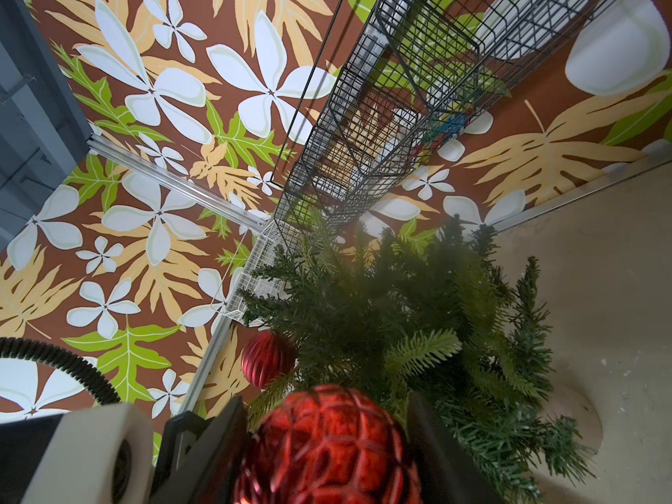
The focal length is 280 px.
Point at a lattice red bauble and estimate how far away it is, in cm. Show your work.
Location: (326, 450)
Opposite edges: (249, 444), (406, 444)
Apparent size = 406 - 249 = 157 px
Actual size ≈ 4.3 cm
Depth = focal length * actual size / apparent size = 280 * 4.3 / 157 = 7.7 cm
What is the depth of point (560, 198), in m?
0.47
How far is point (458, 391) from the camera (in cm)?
26.7
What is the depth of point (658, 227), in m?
0.34
